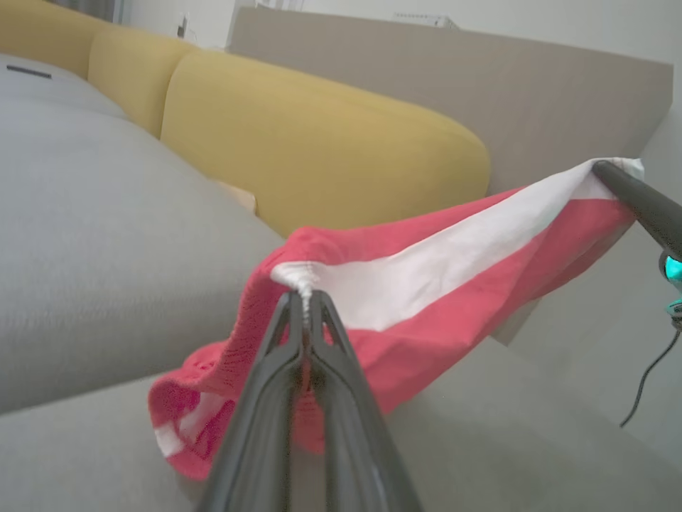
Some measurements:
**Question:** Is the surface at (590, 321) nearer to the point the photo was taken from than the surface at (534, 391)?
**Answer:** no

**Question:** Which of these two is further from the camera: the surface at (561, 252), the surface at (214, 65)? Answer in a sentence.
**Answer:** Checking the surface at (561, 252) against the surface at (214, 65), the farther from the camera turns out to be the surface at (214, 65).

**Question:** From where this photo was taken, how far away is the surface at (65, 454)? Answer in a sentence.
**Answer:** The camera sees the surface at (65, 454) at a depth of 19.3 cm.

**Question:** How far away does the surface at (62, 395) sit from the point where this was shot? Answer in a sentence.
**Answer:** The surface at (62, 395) appears at a camera distance of 34.7 cm.

**Question:** camera to the surface at (158, 267) distance pls
Answer in a sentence.
**Answer:** The surface at (158, 267) is at a depth of 45.2 cm.

**Question:** distance from the surface at (62, 395) to the surface at (214, 65)? Answer in a sentence.
**Answer:** The Euclidean distance from the surface at (62, 395) to the surface at (214, 65) measures 106.7 cm.

